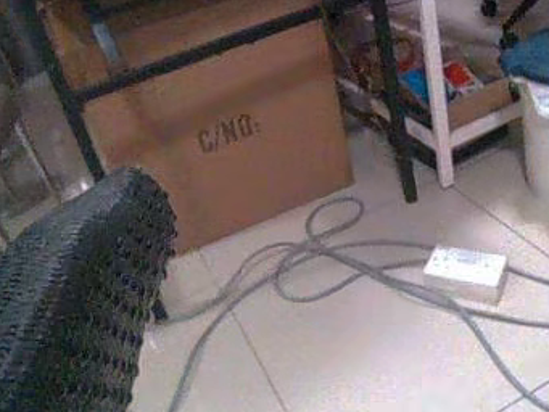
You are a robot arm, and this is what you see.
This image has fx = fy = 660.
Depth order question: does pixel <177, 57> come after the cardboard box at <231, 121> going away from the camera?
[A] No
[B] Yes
A
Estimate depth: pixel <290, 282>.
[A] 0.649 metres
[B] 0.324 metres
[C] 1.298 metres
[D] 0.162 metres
C
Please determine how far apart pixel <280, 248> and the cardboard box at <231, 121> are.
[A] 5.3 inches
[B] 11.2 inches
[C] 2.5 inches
B
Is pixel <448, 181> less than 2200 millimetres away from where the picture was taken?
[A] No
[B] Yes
B
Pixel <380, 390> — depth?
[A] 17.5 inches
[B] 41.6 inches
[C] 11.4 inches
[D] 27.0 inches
B
